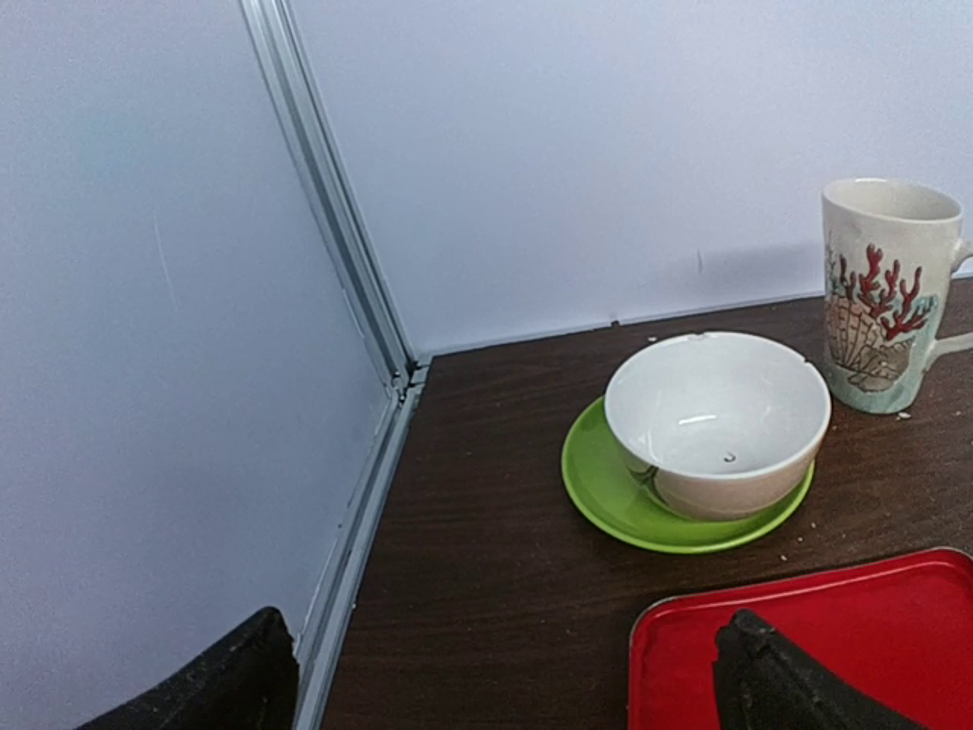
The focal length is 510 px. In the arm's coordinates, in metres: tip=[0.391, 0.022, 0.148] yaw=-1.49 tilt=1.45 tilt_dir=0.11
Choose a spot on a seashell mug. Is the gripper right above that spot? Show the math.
Seashell mug: at (893, 244)
Spot straight below the gripper: below the picture
Gap right in the picture ≈ 0.214 m
Gap up in the picture ≈ 0.170 m
Picture right, in the arm's axes = (cos(yaw), sin(yaw)) = (cos(-1.49), sin(-1.49)) = (0.081, -0.997)
Picture up, in the arm's axes = (-sin(yaw), cos(yaw)) = (0.997, 0.081)
Move = gap right · picture right + gap up · picture up = 0.214 · (0.081, -0.997) + 0.170 · (0.997, 0.081) = (0.187, -0.200) m
Goal = tip + move = (0.391, 0.022) + (0.187, -0.200) = (0.578, -0.178) m
Distance to move = √(0.187² + (-0.200)²) = 0.274 m
Lined up (within 0.02 m)? 0.274 ≥ 0.02, so no
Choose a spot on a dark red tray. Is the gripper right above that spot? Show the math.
Dark red tray: at (887, 624)
Spot straight below the gripper: below the picture
Gap right in the picture ≈ 0.153 m
Gap up in the picture ≈ 0.038 m
Picture right, in the arm's axes = (cos(yaw), sin(yaw)) = (cos(-1.49), sin(-1.49)) = (0.081, -0.997)
Picture up, in the arm's axes = (-sin(yaw), cos(yaw)) = (0.997, 0.081)
Move = gap right · picture right + gap up · picture up = 0.153 · (0.081, -0.997) + 0.038 · (0.997, 0.081) = (0.050, -0.149) m
Goal = tip + move = (0.391, 0.022) + (0.050, -0.149) = (0.441, -0.127) m
Distance to move = √(0.050² + (-0.149)²) = 0.157 m
Lined up (within 0.02 m)? 0.157 ≥ 0.02, so no
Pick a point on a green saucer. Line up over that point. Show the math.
Green saucer: at (605, 493)
Spot straight below the gripper: below the picture
Gap right in the picture ≈ 0.031 m
Gap up in the picture ≈ 0.156 m
Picture right, in the arm's axes = (cos(yaw), sin(yaw)) = (cos(-1.49), sin(-1.49)) = (0.081, -0.997)
Picture up, in the arm's axes = (-sin(yaw), cos(yaw)) = (0.997, 0.081)
Move = gap right · picture right + gap up · picture up = 0.031 · (0.081, -0.997) + 0.156 · (0.997, 0.081) = (0.158, -0.018) m
Goal = tip + move = (0.391, 0.022) + (0.158, -0.018) = (0.549, 0.004) m
Distance to move = √(0.158² + (-0.018)²) = 0.159 m
Lined up to begin with (within 0.02 m)? 0.159 ≥ 0.02, so no
